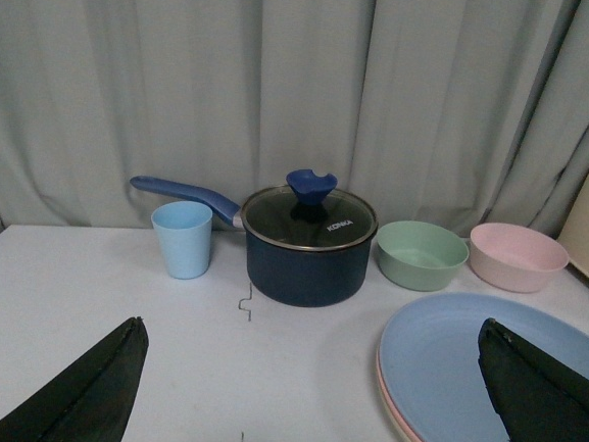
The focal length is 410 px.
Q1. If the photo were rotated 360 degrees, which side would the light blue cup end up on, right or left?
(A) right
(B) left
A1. B

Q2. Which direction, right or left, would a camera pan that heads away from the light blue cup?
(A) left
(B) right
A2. B

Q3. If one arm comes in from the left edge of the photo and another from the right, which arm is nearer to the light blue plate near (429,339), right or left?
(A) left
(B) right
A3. B

